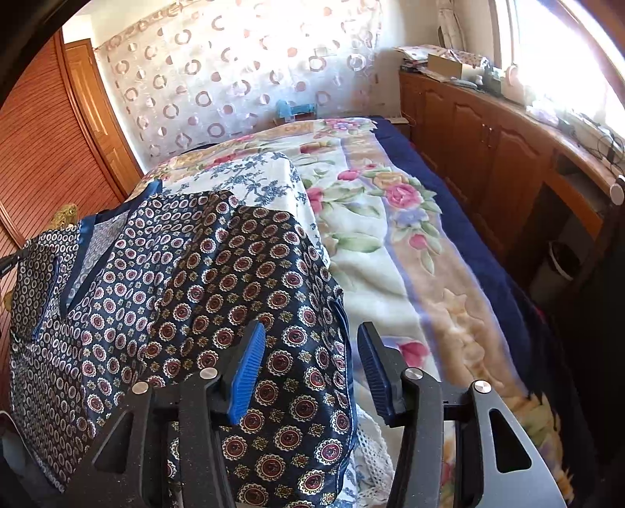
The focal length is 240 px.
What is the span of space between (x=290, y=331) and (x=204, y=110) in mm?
2093

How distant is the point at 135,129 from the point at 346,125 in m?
1.912

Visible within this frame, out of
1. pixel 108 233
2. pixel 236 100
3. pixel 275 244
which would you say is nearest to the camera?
pixel 275 244

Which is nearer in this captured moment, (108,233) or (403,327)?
(108,233)

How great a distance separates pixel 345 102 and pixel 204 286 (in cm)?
190.2

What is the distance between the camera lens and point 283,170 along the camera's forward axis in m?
0.267

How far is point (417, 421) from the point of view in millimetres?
54

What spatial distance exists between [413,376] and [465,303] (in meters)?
0.402

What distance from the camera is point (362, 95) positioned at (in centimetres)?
149.9

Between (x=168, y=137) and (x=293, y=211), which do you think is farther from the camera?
(x=168, y=137)

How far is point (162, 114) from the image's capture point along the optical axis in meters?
1.462

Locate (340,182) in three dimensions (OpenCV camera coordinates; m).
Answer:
(0.082, -0.260, 0.715)

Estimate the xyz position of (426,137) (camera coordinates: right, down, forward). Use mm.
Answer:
(742, -854, 1320)

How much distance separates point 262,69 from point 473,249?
1.842 metres

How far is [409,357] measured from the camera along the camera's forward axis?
0.353m

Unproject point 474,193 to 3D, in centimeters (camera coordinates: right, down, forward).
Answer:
(81.7, -37.6, 100.8)

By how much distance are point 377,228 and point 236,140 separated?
3.399ft

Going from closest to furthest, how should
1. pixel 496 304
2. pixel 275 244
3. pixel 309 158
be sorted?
pixel 275 244 → pixel 496 304 → pixel 309 158

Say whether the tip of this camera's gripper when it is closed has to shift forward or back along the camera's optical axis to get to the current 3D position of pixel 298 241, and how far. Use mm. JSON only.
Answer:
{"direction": "forward", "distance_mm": 56}

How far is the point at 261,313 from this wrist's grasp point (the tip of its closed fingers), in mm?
36

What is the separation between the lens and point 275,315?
14.0 centimetres

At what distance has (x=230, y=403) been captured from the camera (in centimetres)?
6.6

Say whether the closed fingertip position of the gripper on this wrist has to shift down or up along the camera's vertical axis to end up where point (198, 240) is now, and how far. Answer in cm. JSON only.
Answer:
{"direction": "up", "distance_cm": 5.9}

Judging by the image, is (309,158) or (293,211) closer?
(293,211)

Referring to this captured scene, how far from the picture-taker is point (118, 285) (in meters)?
0.168

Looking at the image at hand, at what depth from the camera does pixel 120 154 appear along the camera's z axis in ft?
4.774

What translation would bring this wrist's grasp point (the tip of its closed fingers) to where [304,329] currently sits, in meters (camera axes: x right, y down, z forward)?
(-0.007, -0.001, 0.007)
